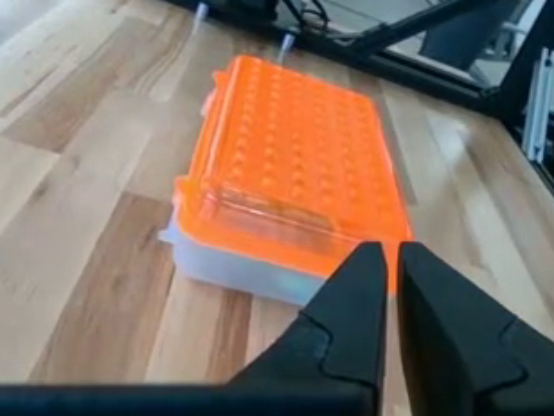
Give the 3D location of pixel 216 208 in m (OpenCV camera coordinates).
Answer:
(-0.031, 0.000, 0.315)

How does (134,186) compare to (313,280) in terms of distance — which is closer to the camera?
(313,280)

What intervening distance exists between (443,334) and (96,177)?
1.119 ft

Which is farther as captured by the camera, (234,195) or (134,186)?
(134,186)

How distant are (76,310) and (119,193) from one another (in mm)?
102

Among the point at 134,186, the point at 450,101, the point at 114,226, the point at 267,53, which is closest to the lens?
the point at 114,226

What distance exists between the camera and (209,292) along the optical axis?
0.328m

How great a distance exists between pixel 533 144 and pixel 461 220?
0.892 ft

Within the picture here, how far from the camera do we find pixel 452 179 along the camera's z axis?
0.550m

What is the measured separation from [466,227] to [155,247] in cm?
26.5

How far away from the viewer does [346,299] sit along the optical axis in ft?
0.265

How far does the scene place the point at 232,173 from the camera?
316 millimetres

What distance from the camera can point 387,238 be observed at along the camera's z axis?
0.316m

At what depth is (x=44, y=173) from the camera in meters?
0.369

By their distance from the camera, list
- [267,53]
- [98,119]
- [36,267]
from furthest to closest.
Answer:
[267,53]
[98,119]
[36,267]

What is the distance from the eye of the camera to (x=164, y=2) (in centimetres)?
69.6

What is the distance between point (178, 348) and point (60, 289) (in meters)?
0.065

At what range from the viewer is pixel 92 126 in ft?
1.406

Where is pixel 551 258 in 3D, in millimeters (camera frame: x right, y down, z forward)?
(237, 44, 482)

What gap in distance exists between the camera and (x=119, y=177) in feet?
1.279

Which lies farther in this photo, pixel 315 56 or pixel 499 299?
pixel 315 56

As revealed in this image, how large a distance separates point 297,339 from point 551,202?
23.16 inches

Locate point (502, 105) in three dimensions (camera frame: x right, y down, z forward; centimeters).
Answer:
(30.8, -14.0, 75.9)
